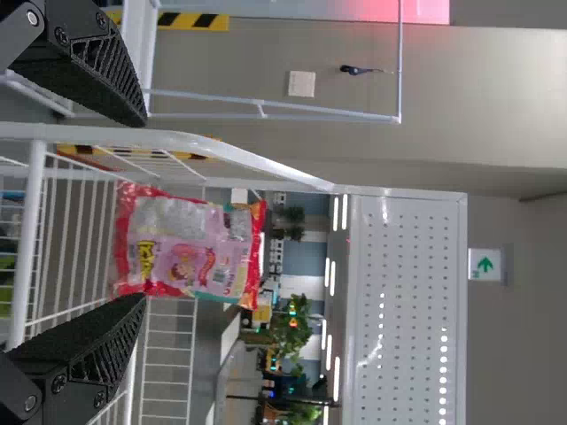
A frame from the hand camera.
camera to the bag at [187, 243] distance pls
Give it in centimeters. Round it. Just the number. 48
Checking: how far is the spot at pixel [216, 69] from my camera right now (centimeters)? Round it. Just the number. 167
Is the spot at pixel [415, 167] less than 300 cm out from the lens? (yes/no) yes
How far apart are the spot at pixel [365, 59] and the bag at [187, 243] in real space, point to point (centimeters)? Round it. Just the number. 148
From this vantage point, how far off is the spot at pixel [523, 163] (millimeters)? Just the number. 1561
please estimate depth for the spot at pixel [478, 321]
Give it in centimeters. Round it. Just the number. 238
